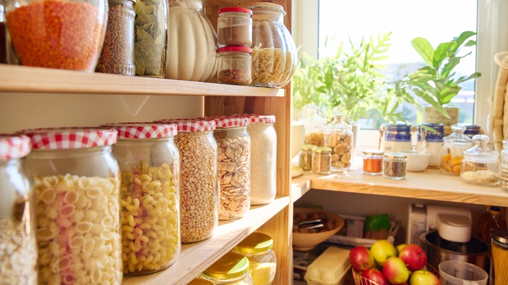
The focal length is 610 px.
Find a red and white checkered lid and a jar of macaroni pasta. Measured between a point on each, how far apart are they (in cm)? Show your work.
Red and white checkered lid: at (70, 137), depth ≈ 65.7 cm
Jar of macaroni pasta: at (148, 194), depth ≈ 77.8 cm
Gap in the image plane ≈ 9.7 cm
Depth gap = 77.8 − 65.7 = 12.1 cm
Straight-line distance = √(gap in the image plane² + depth gap²) = √(9.7² + 12.1²) = 15.5 cm
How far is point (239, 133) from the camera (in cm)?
102.5
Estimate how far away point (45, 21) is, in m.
0.613
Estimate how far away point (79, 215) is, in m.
0.667
